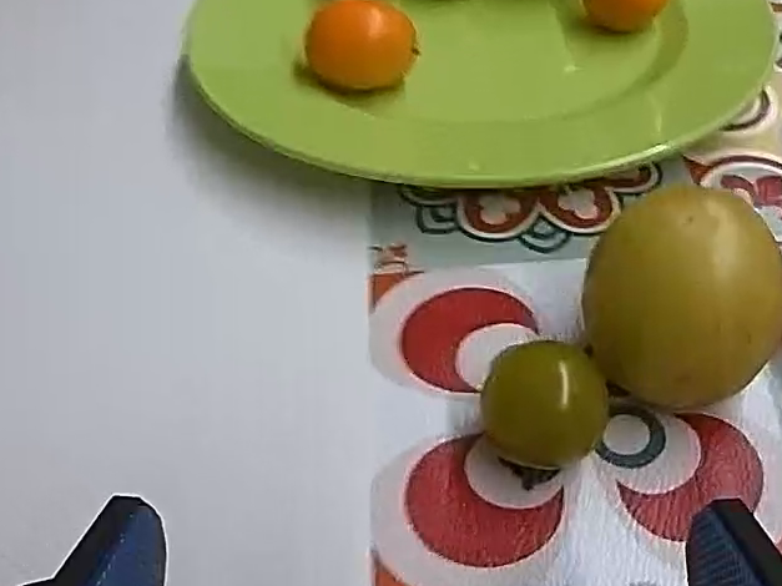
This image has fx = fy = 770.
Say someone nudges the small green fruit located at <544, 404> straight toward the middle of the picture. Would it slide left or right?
left

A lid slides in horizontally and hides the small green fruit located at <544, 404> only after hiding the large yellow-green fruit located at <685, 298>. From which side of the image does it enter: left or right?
right

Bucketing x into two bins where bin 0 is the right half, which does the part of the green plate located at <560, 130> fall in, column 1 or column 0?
column 0

